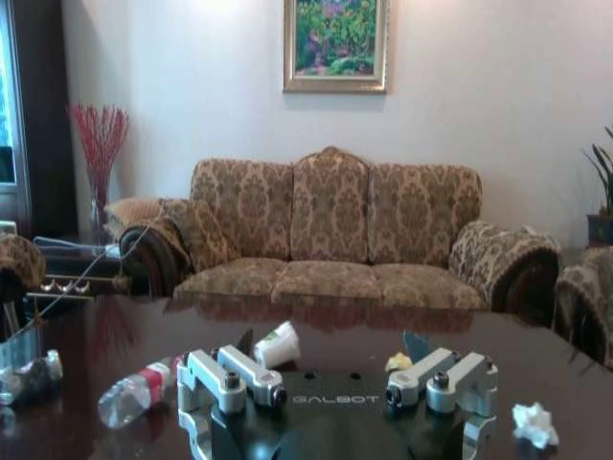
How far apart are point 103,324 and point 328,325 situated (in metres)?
0.714

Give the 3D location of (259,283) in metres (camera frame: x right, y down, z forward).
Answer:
(-0.264, 0.185, 1.627)

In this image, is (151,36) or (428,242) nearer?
(428,242)

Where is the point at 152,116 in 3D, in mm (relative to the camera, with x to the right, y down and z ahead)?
(-1260, -720, 2484)

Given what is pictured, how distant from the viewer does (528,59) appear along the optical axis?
222.8cm

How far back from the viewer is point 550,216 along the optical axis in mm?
2302

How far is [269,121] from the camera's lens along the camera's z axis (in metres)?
2.422

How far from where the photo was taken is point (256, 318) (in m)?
1.039

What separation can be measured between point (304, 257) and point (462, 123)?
140.5cm

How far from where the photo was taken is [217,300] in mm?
1206

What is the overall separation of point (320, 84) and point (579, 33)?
1852 mm

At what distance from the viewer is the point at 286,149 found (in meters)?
2.429

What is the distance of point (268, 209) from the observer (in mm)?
2142

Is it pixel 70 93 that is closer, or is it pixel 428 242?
pixel 428 242

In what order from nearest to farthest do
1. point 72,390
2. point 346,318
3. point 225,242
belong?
point 72,390 → point 346,318 → point 225,242

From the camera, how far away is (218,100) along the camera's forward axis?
2434 mm

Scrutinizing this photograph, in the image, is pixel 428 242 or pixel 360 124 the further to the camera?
pixel 360 124

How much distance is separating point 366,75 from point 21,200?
2594 millimetres

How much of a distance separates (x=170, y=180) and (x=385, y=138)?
1.731 m

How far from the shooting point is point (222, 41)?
2389mm

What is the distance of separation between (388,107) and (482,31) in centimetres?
76.9

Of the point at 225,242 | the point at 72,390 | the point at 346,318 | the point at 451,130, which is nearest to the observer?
the point at 72,390

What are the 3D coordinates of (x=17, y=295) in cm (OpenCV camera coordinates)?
(-120.5, 18.5, 127.3)
